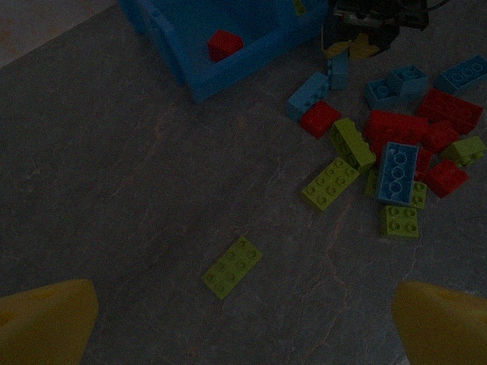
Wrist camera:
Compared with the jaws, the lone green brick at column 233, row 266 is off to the left.
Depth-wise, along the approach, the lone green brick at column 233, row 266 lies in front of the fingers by 17.7 centimetres.
